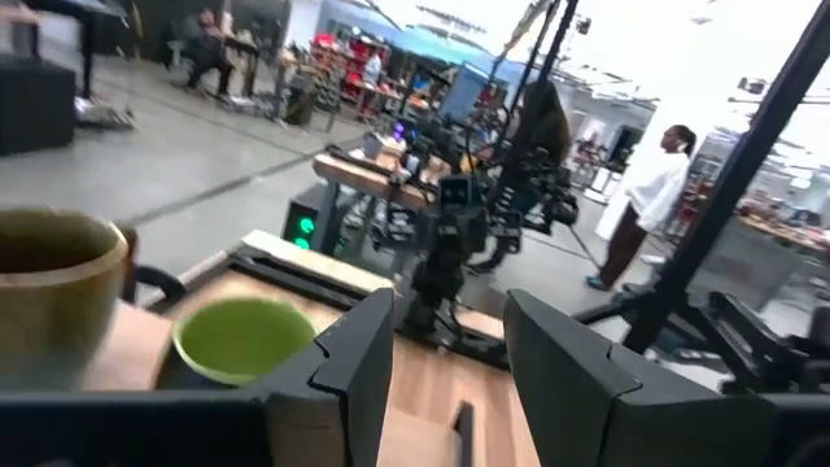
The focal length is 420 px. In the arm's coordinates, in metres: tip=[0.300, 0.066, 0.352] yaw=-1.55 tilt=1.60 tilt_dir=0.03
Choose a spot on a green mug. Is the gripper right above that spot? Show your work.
Green mug: pixel (237, 337)
Spot straight below the gripper: below the image
Error right in the image ≈ -0.097 m
Error up in the image ≈ 0.151 m
Image right, in the arm's axes = (cos(yaw), sin(yaw)) = (cos(-1.55), sin(-1.55)) = (0.021, -1.000)
Image up, in the arm's axes = (-sin(yaw), cos(yaw)) = (1.000, 0.021)
Move = error right × image right + error up × image up = -0.097 × (0.021, -1.000) + 0.151 × (1.000, 0.021) = (0.149, 0.100) m
Goal = tip + move = (0.300, 0.066) + (0.149, 0.100) = (0.449, 0.166) m
Distance to move = √(0.149² + 0.100²) = 0.179 m
Lined up (within 0.02 m)? 0.179 ≥ 0.02, so no
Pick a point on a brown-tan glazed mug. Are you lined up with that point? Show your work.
Brown-tan glazed mug: pixel (61, 247)
Spot straight below the gripper: below the image
Error right in the image ≈ -0.238 m
Error up in the image ≈ 0.179 m
Image right, in the arm's axes = (cos(yaw), sin(yaw)) = (cos(-1.55), sin(-1.55)) = (0.021, -1.000)
Image up, in the arm's axes = (-sin(yaw), cos(yaw)) = (1.000, 0.021)
Move = error right × image right + error up × image up = -0.238 × (0.021, -1.000) + 0.179 × (1.000, 0.021) = (0.174, 0.242) m
Goal = tip + move = (0.300, 0.066) + (0.174, 0.242) = (0.474, 0.308) m
Distance to move = √(0.174² + 0.242²) = 0.298 m
Lined up (within 0.02 m)? 0.298 ≥ 0.02, so no
